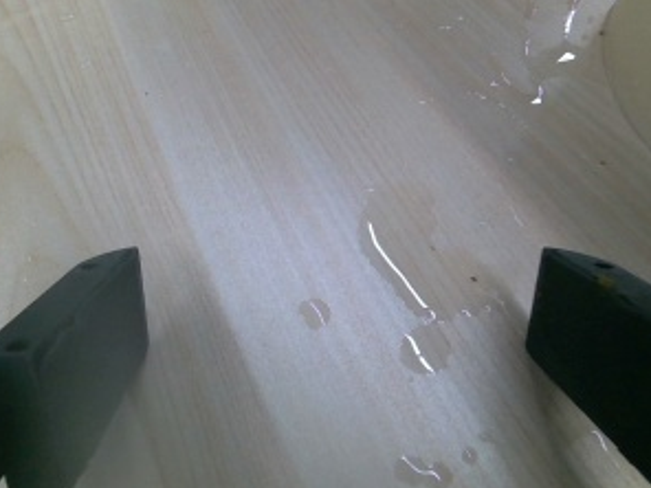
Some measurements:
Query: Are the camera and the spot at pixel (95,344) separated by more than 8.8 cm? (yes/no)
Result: no
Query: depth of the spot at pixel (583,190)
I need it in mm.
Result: About 126 mm from the camera.
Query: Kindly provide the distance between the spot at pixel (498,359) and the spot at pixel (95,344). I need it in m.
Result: approx 0.08 m
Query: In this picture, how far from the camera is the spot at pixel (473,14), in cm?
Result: Close to 16 cm.
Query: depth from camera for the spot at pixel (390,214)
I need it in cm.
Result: Its depth is about 12 cm.
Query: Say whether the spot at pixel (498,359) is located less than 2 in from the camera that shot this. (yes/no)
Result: no
